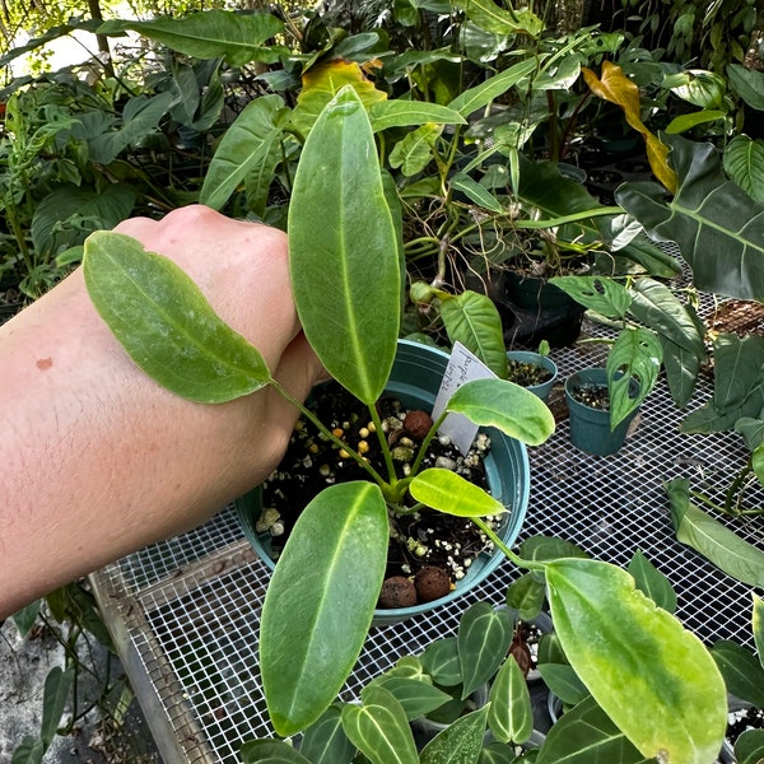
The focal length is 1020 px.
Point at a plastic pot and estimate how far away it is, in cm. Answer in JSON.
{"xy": [498, 470], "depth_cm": 59.0}
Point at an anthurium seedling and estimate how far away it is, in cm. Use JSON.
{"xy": [359, 509], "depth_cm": 46.0}
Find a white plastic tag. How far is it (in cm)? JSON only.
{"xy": [450, 386], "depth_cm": 57.1}
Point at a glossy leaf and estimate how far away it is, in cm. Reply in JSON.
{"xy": [345, 251], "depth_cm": 46.6}
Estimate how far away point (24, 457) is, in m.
0.45
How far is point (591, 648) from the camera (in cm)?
40.9
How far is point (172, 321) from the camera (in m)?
0.46
